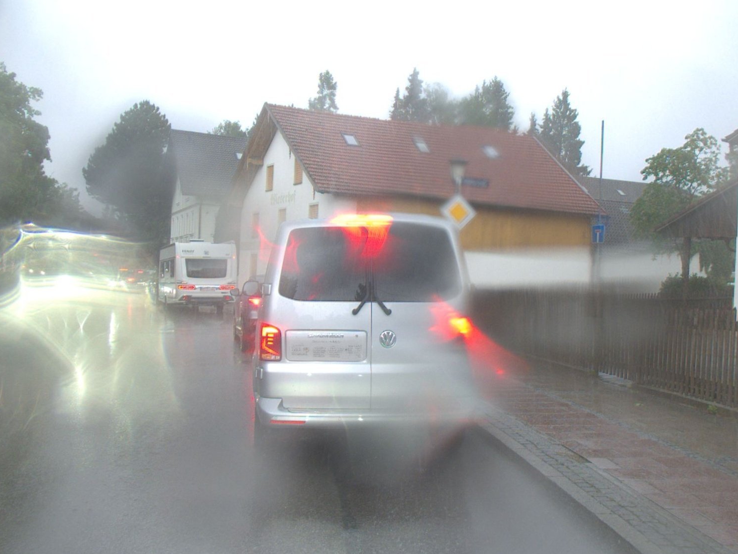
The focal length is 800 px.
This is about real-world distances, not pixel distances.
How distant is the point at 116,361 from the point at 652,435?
9.32 metres

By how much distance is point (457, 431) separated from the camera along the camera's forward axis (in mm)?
6286

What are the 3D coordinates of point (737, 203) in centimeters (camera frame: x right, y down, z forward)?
(1099, -211, 2405)

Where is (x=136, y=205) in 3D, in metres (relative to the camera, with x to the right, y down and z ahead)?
(-22.47, -6.62, 77.58)

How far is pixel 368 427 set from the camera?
6181 mm

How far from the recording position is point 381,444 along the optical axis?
20.5ft

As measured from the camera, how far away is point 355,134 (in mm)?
39798

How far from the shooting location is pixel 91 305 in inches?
1433

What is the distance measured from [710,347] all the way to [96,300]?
105ft

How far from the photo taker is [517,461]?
627cm

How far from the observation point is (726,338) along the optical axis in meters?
8.73

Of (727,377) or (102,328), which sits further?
(102,328)

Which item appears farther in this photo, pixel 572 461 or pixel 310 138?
pixel 310 138

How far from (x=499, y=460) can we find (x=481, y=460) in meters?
0.14

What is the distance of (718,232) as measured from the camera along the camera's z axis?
2448 cm

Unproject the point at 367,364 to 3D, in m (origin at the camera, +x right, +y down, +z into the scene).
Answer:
(-0.02, 0.65, 6.31)

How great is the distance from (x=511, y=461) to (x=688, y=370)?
4.13 m

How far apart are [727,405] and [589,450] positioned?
2814 millimetres

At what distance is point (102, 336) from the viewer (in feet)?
119

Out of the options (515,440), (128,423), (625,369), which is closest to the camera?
(515,440)

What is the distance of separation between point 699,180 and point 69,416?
28502mm

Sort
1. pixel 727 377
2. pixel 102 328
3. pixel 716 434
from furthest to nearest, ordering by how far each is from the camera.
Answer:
pixel 102 328 > pixel 727 377 > pixel 716 434

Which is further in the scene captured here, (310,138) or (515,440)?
(310,138)
